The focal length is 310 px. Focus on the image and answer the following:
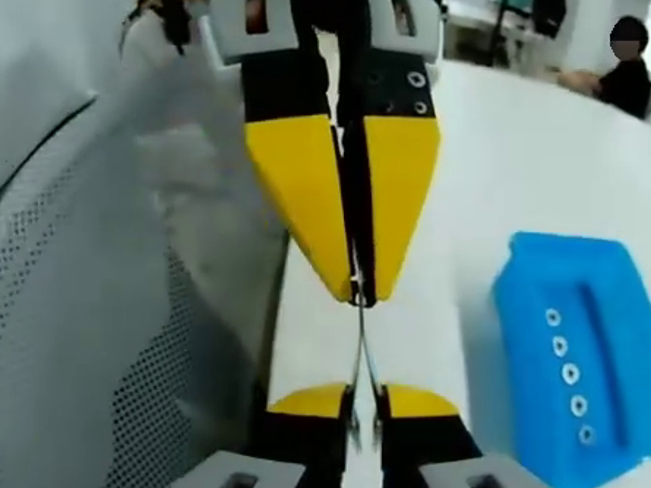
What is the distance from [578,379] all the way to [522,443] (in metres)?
0.072

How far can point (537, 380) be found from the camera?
0.424 ft

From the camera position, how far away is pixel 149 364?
0.586ft

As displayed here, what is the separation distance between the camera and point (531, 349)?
0.464ft

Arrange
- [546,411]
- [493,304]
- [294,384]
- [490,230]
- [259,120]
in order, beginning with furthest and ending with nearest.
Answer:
[490,230] > [493,304] > [294,384] > [546,411] > [259,120]

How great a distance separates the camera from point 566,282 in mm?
200

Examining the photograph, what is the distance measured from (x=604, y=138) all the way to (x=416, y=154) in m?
0.632

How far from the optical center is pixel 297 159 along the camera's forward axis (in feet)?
0.228

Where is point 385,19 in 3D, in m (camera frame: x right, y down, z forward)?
(0.016, -0.068, 0.075)

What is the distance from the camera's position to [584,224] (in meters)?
0.249

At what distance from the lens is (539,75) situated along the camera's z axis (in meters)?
1.719

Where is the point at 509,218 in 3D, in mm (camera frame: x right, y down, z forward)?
(174, -23, 256)

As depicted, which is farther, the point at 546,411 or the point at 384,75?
the point at 546,411

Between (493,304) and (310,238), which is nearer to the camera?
(310,238)

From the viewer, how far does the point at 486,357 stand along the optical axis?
0.177 metres

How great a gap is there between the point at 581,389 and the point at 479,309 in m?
0.105

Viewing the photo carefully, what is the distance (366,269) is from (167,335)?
183 mm
